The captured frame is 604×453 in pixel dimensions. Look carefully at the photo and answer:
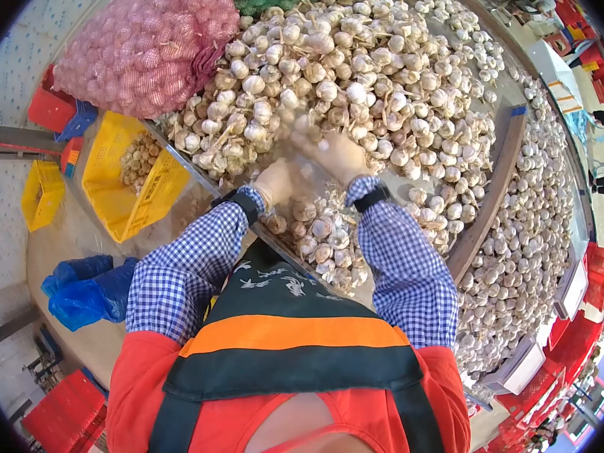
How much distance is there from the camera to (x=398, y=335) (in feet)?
0.786

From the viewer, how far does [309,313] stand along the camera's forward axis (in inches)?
10.03

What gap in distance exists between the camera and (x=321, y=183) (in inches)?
21.77

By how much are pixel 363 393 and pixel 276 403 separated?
0.259ft

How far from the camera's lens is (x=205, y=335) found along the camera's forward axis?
212 millimetres

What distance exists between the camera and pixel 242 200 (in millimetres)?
390

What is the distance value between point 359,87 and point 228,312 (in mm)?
481

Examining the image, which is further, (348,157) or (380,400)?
(348,157)

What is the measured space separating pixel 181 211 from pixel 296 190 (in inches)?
55.99

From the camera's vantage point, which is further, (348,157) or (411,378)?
(348,157)

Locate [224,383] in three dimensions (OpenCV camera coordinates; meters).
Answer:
(-0.067, 0.134, 0.158)

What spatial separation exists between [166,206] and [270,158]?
2.713 ft

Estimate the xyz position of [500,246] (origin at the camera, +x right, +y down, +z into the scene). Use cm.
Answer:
(61.5, 6.4, 52.2)

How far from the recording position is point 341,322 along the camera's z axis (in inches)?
9.65

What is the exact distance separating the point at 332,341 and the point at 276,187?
0.977ft

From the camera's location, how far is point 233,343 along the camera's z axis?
0.198 metres

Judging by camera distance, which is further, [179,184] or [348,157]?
[179,184]

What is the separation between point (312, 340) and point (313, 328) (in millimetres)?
17

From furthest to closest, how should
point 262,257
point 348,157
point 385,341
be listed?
1. point 262,257
2. point 348,157
3. point 385,341

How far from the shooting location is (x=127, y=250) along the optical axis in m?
2.024

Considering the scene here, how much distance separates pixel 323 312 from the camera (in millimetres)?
262

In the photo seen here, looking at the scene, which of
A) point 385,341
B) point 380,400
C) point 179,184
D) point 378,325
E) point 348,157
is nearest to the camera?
point 380,400

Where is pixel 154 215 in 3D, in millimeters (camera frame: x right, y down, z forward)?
(-731, -57, 988)
